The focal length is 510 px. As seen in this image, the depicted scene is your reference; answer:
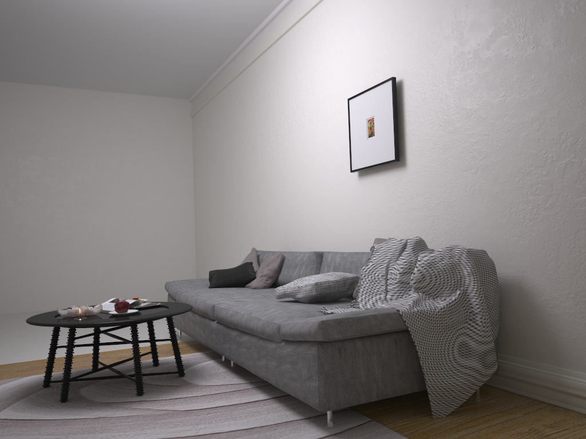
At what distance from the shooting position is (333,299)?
3141 mm

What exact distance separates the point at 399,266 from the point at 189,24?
4075 millimetres

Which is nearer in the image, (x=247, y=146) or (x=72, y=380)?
(x=72, y=380)

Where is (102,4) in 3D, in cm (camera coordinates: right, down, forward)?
(-205, -210, 492)

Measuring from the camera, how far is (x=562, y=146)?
7.83 ft

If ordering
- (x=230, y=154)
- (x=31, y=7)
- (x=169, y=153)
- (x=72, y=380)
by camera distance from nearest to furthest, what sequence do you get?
(x=72, y=380) < (x=31, y=7) < (x=230, y=154) < (x=169, y=153)

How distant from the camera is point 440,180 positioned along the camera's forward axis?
3.13m

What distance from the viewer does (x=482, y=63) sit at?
282 centimetres

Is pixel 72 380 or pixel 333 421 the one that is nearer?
pixel 333 421

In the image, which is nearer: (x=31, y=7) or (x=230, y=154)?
(x=31, y=7)

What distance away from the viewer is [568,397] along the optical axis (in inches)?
92.7

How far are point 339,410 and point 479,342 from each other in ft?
2.44

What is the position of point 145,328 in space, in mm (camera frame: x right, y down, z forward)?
(-1727, 1120, 5206)

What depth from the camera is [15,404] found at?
107 inches

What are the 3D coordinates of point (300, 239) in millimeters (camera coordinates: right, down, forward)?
(-125, 183, 4843)

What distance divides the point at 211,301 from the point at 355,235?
1.21 meters

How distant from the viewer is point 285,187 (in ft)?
16.8

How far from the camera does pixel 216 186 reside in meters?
7.14

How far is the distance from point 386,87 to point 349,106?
1.55 feet

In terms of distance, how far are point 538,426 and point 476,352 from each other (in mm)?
389

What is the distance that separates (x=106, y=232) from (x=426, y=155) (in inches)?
228

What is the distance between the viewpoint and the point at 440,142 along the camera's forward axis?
3.12 metres

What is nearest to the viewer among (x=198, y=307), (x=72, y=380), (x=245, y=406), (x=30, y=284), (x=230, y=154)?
(x=245, y=406)
